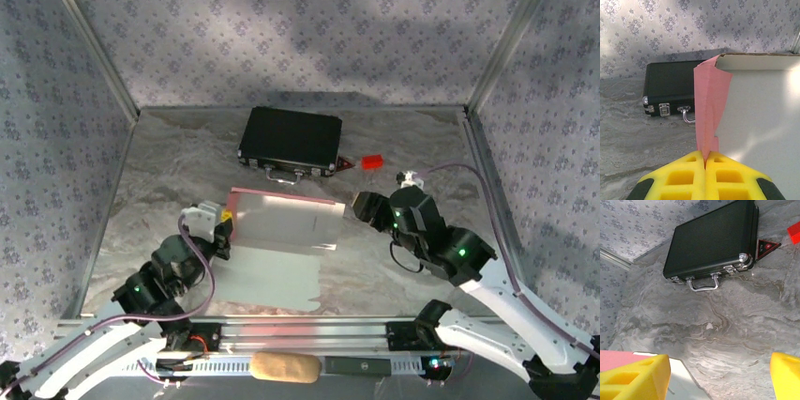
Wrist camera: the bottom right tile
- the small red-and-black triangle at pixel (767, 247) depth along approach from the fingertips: 351 millimeters
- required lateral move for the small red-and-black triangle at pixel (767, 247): right
